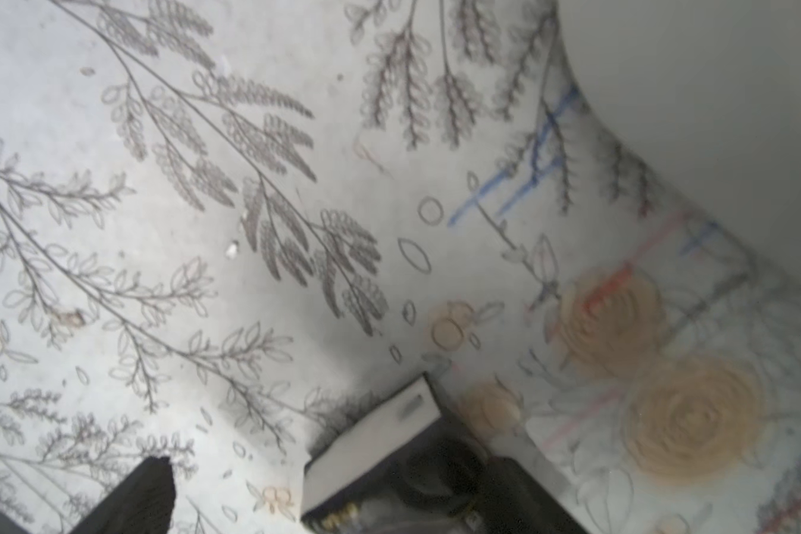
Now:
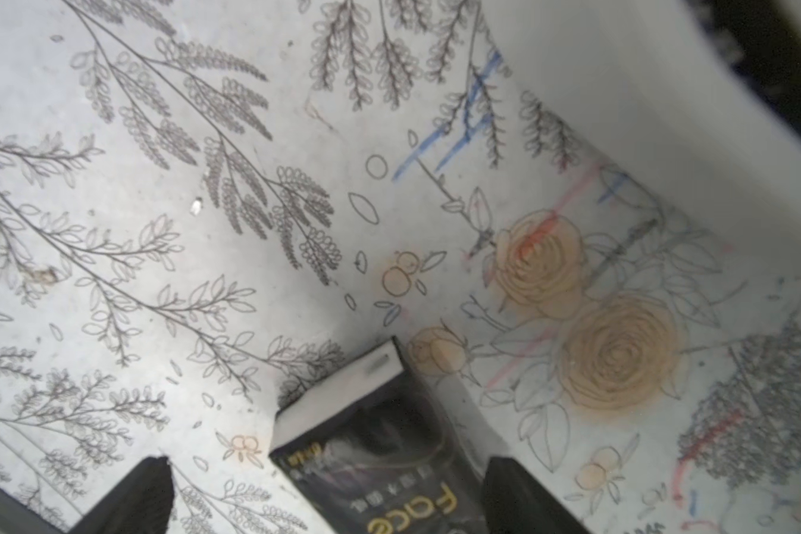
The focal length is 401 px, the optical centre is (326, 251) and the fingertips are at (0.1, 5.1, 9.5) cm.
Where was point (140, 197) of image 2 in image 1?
[173, 240]
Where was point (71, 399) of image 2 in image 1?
[96, 443]
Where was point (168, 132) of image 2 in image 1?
[204, 171]
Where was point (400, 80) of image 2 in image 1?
[462, 117]
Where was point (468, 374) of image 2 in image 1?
[522, 433]
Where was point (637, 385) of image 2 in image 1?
[714, 452]
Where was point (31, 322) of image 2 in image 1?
[57, 365]
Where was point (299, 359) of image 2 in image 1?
[338, 411]
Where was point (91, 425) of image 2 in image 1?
[117, 470]
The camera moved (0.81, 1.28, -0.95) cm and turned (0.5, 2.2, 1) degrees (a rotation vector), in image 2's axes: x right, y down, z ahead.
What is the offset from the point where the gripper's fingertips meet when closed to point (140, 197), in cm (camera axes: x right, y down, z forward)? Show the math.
Same point in image 1: (173, 240)
Lens distortion: small
With the camera's turn undone = (173, 240) rotated by (-0.5, -2.2, -1) degrees = (155, 246)
Parallax in y = 246 - 197 = 49 px
Pixels from centre = 246 - 251 = -5 px
Depth = (focal length * move down - pixels from centre * move ahead) / parallax = (401 * 1.28 - (-5) * (-0.95)) / 49 = (513.28 - 4.75) / 49 = 508.53 / 49 = 10.4 cm
Right of the camera = (x - centre x) * depth / focal length = (140 - 326) * 10.4 / 401 = -4.8 cm
Down from the camera = (y - centre y) * depth / focal length = (197 - 251) * 10.4 / 401 = -1.4 cm
From the fingertips = (right, down, depth) - fingertips = (-4.8, -1.4, 10.4) - (0.1, 5.1, 9.5) = (-4.9, -6.5, 0.9) cm
Between the fingers? no
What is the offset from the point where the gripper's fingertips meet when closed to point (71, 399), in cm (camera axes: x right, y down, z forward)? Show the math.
Same point in image 1: (96, 443)
Lens distortion: small
With the camera's turn undone = (96, 443) rotated by (-0.5, -2.2, -1) degrees = (78, 456)
Parallax in y = 456 - 399 = 57 px
Pixels from centre = 456 - 251 = 205 px
Depth = (focal length * move down - pixels from centre * move ahead) / parallax = (401 * 1.28 - 205 * (-0.95)) / 57 = (513.28 - (-194.75)) / 57 = 708.03 / 57 = 12.4 cm
Right of the camera ≈ -7.9 cm
Down from the camera ≈ 4.3 cm
From the fingertips = (right, down, depth) - fingertips = (-7.9, 4.3, 12.4) - (0.1, 5.1, 9.5) = (-8.0, -0.8, 2.9) cm
Between the fingers? no
